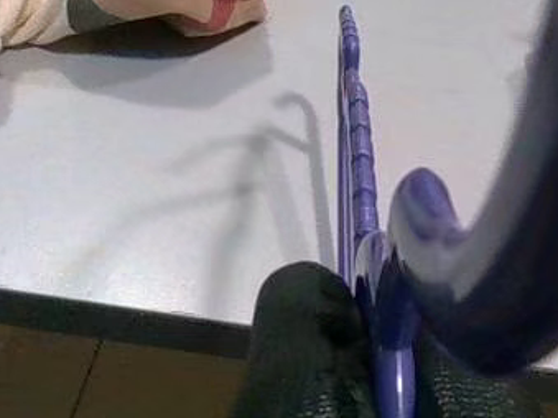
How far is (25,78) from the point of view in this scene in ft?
0.899

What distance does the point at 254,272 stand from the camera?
0.209 metres

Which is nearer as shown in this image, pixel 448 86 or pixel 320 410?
pixel 320 410

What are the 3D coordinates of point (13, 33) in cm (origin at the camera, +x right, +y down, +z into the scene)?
(-10.7, -7.1, 27.9)

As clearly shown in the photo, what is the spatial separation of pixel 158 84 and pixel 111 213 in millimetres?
83

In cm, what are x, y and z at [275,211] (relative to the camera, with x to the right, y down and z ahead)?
(-0.1, 0.1, 23.3)

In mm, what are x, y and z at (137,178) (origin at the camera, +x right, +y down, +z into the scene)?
(-49, -10, 236)

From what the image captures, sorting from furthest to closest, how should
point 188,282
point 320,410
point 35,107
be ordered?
point 35,107 → point 188,282 → point 320,410

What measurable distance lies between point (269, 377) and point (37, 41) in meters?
0.257

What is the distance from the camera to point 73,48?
0.296m

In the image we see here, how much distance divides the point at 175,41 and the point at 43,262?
0.482 feet

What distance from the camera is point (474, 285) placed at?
0.059 metres

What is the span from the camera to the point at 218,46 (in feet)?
1.034

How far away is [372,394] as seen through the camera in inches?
2.61

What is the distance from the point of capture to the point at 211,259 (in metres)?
0.211

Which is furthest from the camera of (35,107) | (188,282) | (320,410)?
(35,107)

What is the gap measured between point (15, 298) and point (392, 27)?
9.79 inches

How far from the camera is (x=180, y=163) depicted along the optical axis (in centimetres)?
24.6

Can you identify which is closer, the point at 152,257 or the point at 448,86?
the point at 152,257

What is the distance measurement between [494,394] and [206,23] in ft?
0.822

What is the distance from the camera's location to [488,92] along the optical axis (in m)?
0.321

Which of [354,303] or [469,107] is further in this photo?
[469,107]
